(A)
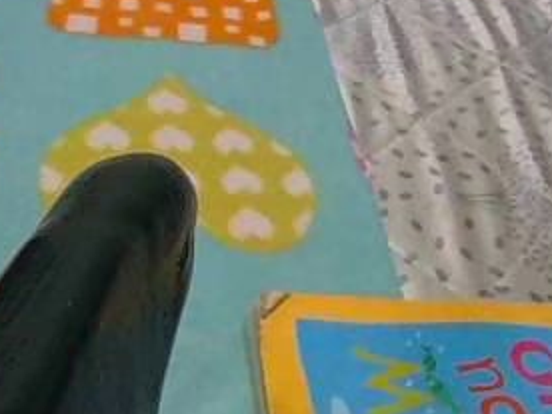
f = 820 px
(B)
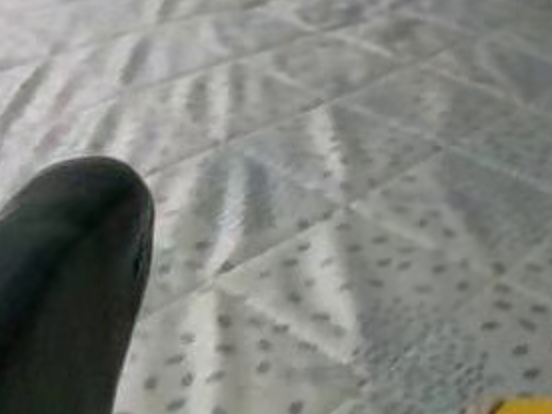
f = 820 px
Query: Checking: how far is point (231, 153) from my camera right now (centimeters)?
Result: Around 51.2 cm.
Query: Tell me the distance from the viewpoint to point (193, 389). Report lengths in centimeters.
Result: Around 34.9 cm.
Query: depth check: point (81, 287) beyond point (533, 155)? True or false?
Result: False.
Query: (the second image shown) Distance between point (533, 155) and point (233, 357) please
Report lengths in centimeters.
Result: Around 25.6 cm.
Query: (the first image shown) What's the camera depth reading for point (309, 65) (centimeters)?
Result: Around 48.0 cm.
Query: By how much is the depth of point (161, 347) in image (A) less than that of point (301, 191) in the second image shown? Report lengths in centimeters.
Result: 38.3 cm.
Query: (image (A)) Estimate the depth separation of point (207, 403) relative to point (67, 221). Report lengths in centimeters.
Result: Around 22.1 cm.
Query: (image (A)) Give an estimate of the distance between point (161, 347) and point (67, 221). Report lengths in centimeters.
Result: Around 1.9 cm.
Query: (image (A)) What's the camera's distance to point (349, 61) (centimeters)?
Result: Around 49.7 cm.
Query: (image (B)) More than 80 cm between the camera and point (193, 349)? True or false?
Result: False.
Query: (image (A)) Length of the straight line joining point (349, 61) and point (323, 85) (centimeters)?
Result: Around 4.0 cm.
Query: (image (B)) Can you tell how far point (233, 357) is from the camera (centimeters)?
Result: Around 36.4 cm.
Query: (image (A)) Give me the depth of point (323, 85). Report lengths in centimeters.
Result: Around 46.7 cm.
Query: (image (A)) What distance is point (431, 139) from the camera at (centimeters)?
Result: Around 45.7 cm.
